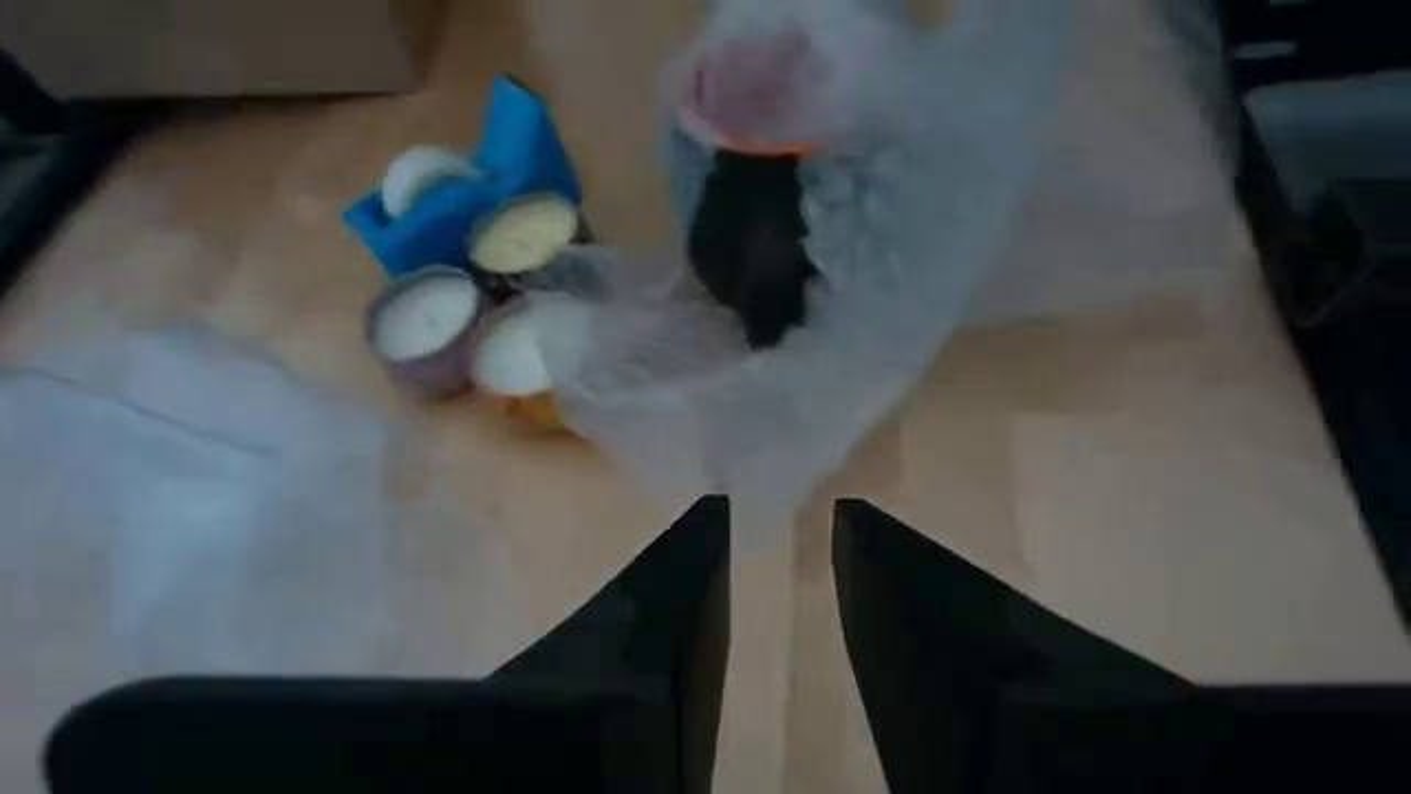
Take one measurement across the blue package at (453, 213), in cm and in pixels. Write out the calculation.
Actual span ≈ 11.6 cm
Opposite edges: (386, 272), (554, 126)
Apparent span = √((554 - 386)² + (272 - 126)²) = 223 px
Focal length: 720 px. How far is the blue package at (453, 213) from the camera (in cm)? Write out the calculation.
Distance = focal length · actual span / apparent span = 720 · 11.6 / 223 = 37.5 cm
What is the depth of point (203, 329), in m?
0.410
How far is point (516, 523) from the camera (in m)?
0.311
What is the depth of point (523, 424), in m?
0.339
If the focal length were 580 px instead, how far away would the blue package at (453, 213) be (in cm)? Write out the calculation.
Distance = focal length · actual span / apparent span = 580 · 11.6 / 223 = 30.2 cm
